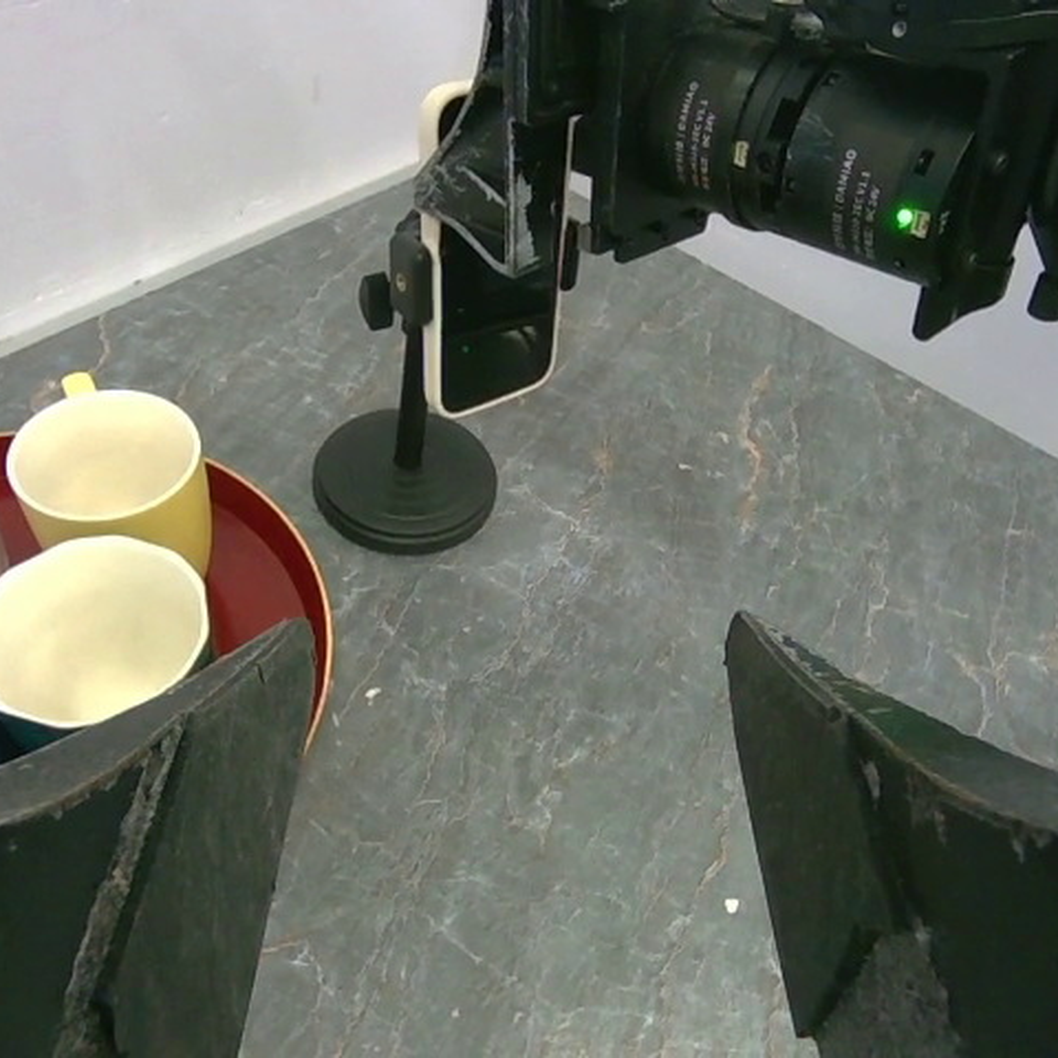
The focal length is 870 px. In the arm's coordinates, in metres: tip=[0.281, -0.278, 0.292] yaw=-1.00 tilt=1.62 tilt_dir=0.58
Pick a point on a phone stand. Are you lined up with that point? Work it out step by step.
Phone stand: pixel (402, 479)
Going straight down, the gripper lands at: (447, 1029)
Offset right in the picture ≈ -0.047 m
Offset up in the picture ≈ 0.284 m
Picture right, in the arm's axes = (cos(yaw), sin(yaw)) = (cos(-1.00), sin(-1.00)) = (0.540, -0.841)
Picture up, in the arm's axes = (-sin(yaw), cos(yaw)) = (0.841, 0.540)
Move = offset right × picture right + offset up × picture up = -0.047 × (0.540, -0.841) + 0.284 × (0.841, 0.540) = (0.213, 0.193) m
Goal = tip + move = (0.281, -0.278) + (0.213, 0.193) = (0.494, -0.085) m
Length of the move = √(0.213² + 0.193²) = 0.287 m
Lined up (within 0.02 m)? 0.287 ≥ 0.02, so no
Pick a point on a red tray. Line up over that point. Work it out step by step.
Red tray: pixel (265, 578)
Going straight down, the gripper lands at: (447, 1029)
Offset right in the picture ≈ -0.115 m
Offset up in the picture ≈ 0.214 m
Picture right, in the arm's axes = (cos(yaw), sin(yaw)) = (cos(-1.00), sin(-1.00)) = (0.540, -0.841)
Picture up, in the arm's axes = (-sin(yaw), cos(yaw)) = (0.841, 0.540)
Move = offset right × picture right + offset up × picture up = -0.115 × (0.540, -0.841) + 0.214 × (0.841, 0.540) = (0.118, 0.212) m
Goal = tip + move = (0.281, -0.278) + (0.118, 0.212) = (0.399, -0.066) m
Length of the move = √(0.118² + 0.212²) = 0.243 m
Lined up before moving (within 0.02 m)? 0.243 ≥ 0.02, so no
